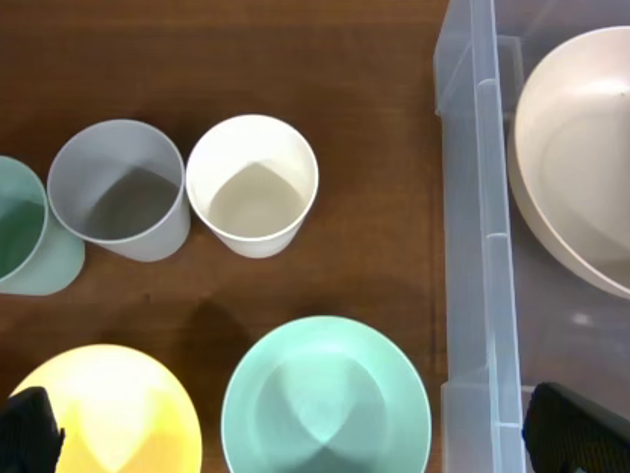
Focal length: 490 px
Reading the photo right to left like a line of Arabic text, do you come to the yellow bowl located at x=114, y=417 after or before the photo's centre?
(A) before
(B) after
B
Which way should the yellow bowl located at x=114, y=417 slide to get closer to the centre of the photo, right or left?
(A) right
(B) left
A
Once the picture is given a quarter turn to the right, is the white cup located at x=250, y=184 positioned higher or lower than the grey cup located at x=121, y=188?
(A) higher
(B) lower
B
Which way should the camera pan to push the grey cup located at x=121, y=188 further from the centre of the view, right or left?
(A) right
(B) left
A
